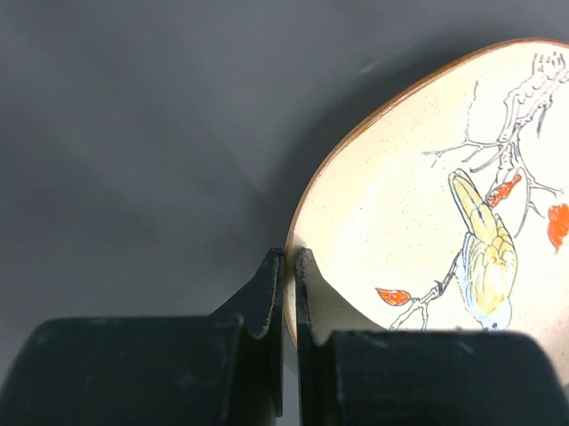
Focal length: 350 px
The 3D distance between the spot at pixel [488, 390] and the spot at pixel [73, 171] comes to 0.16 m.
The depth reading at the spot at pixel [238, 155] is 0.15 m.
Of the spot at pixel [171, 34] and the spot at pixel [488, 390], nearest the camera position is the spot at pixel [488, 390].
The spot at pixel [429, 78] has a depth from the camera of 0.14 m.
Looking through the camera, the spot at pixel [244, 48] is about 0.14 m away.
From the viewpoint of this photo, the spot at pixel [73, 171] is 0.14 m away.
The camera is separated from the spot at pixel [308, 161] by 0.16 m.
